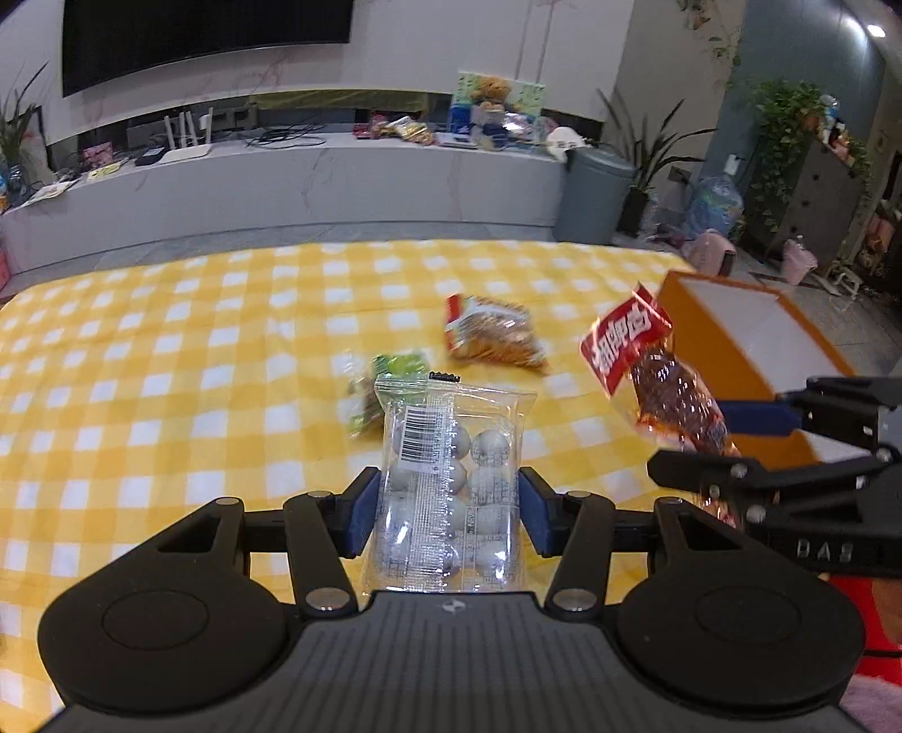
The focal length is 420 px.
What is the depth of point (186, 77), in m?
1.04
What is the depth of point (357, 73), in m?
1.26
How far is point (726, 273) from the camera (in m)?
1.46
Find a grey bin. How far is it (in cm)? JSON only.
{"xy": [597, 190], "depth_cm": 138.8}
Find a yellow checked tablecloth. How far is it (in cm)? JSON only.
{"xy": [168, 394], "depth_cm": 30.4}
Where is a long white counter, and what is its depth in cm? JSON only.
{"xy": [337, 179], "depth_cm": 133.6}
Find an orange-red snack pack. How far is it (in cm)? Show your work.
Pixel: (490, 335)
Opposite edges: (445, 325), (535, 336)
Size in the image = sqrt((535 - 445)**2 + (336 - 325)**2) = 91 px
Physical size ~ 8.4 cm
Distance = focal length * physical size / size in the image = 420 * 8.4 / 91 = 38.8 cm
